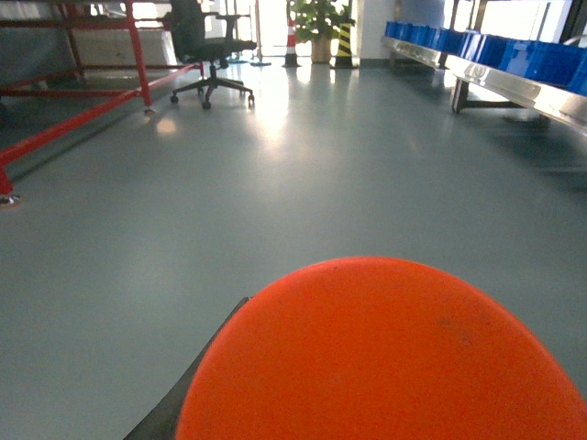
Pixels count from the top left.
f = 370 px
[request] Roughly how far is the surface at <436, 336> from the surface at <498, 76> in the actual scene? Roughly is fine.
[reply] about 2079 mm
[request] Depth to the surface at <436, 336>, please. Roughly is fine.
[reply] about 83 mm
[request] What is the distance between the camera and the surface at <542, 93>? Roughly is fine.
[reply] about 1461 mm
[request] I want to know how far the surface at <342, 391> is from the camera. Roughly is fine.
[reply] about 76 mm
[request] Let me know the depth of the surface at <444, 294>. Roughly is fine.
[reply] about 87 mm
